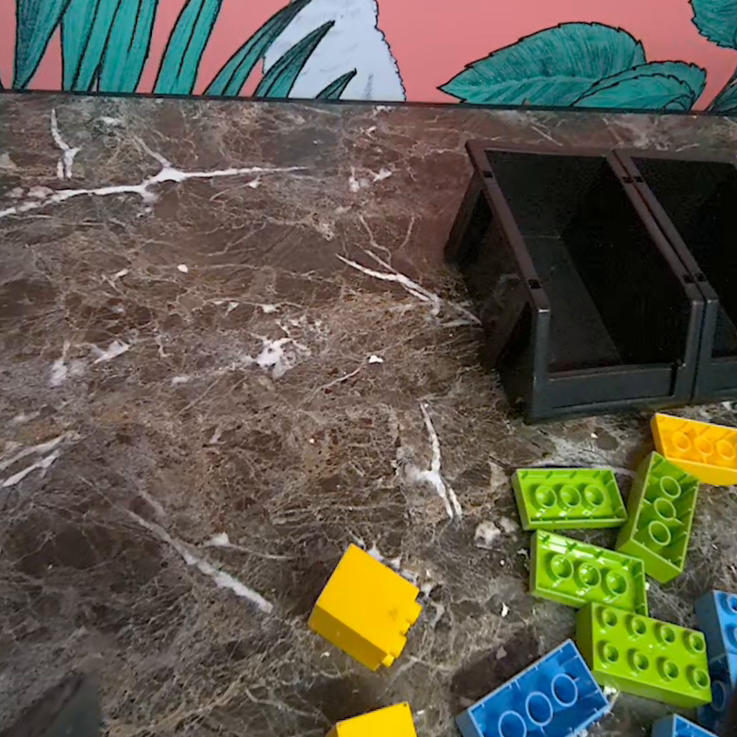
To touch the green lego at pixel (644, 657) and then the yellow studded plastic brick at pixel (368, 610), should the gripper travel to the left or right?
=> left
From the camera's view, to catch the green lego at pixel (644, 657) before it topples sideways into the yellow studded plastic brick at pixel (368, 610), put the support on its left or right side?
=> left
